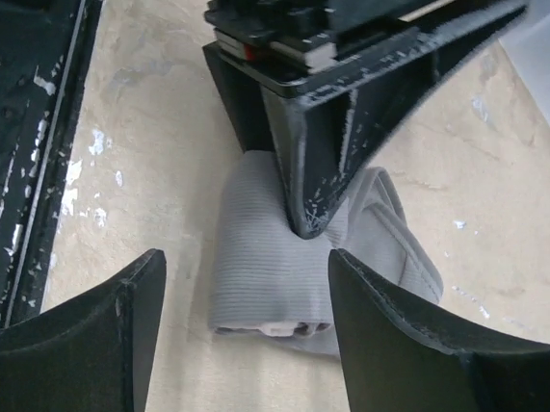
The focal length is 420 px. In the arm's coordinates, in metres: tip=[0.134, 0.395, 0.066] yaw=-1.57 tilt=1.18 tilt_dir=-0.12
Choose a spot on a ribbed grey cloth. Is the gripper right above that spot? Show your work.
Ribbed grey cloth: at (270, 268)
Spot straight below the gripper: (227, 268)
Offset right in the image ~ 0.017 m
Offset up in the image ~ 0.000 m
Image right, in the arm's axes = (cos(yaw), sin(yaw)) = (cos(-1.57), sin(-1.57)) = (0.001, -1.000)
Image up, in the arm's axes = (-sin(yaw), cos(yaw)) = (1.000, 0.001)
Move = offset right * image right + offset up * image up = 0.017 * (0.001, -1.000) + 0.000 * (1.000, 0.001) = (0.000, -0.017) m
Target = tip + move = (0.134, 0.395) + (0.000, -0.017) = (0.134, 0.378) m
Distance to move = sqrt(0.000**2 + (-0.017)**2) = 0.017 m
Lined up (within 0.02 m)? 0.017 < 0.02, so yes
